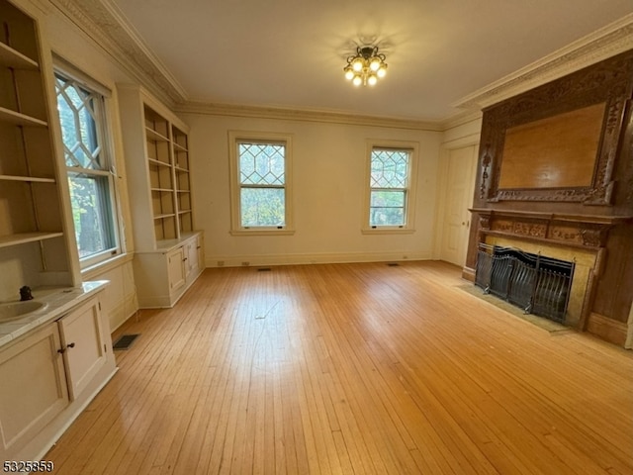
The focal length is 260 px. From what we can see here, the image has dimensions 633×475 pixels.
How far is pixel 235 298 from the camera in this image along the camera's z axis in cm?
351

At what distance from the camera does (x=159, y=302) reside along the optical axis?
124 inches

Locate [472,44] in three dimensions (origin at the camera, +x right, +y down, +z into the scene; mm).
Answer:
(1558, -1934, 2635)

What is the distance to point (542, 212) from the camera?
313 cm

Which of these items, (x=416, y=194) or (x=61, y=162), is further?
(x=416, y=194)

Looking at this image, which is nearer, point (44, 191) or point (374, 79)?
point (44, 191)

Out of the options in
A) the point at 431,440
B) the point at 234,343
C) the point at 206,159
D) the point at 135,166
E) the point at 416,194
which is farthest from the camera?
the point at 416,194

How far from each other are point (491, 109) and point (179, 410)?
509 cm

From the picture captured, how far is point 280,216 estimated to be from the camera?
5.09 metres

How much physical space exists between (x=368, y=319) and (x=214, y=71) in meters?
3.56

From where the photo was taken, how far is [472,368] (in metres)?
2.13

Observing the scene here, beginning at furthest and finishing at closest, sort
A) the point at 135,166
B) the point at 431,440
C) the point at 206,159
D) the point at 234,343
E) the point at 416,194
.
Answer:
the point at 416,194 → the point at 206,159 → the point at 135,166 → the point at 234,343 → the point at 431,440

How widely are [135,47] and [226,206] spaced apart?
2.54 metres

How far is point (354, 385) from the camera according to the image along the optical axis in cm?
192

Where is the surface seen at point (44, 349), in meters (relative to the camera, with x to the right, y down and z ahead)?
(-1.44, 0.59, 1.39)

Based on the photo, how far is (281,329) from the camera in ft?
8.91

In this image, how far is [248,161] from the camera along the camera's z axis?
4855 millimetres

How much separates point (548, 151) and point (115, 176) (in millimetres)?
4841

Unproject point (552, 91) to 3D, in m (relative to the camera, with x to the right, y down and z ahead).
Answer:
(2.74, -1.69, 3.06)

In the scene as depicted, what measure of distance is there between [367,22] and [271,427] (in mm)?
3202

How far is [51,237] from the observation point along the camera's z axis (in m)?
1.82

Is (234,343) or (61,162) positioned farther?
(234,343)

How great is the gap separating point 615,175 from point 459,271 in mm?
2697
